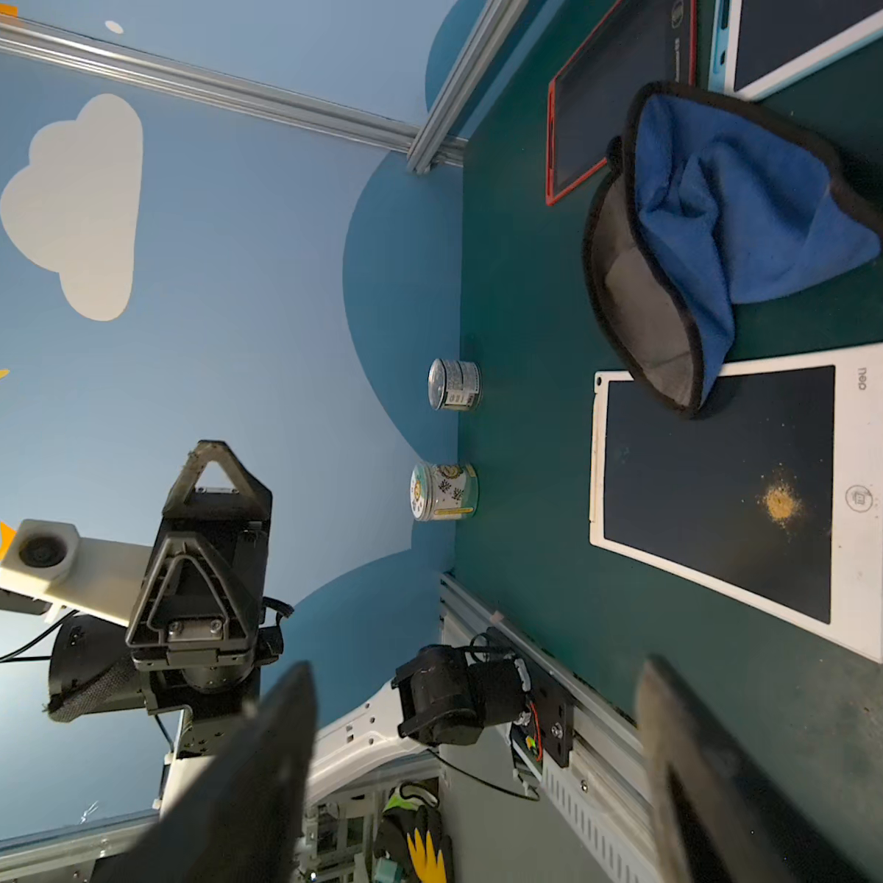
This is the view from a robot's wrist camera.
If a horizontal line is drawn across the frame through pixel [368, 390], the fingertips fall below it.
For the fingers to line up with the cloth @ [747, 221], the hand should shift 18.1cm right.
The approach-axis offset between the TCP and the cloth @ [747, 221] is 28.2cm.
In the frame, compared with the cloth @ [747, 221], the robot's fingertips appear lower.
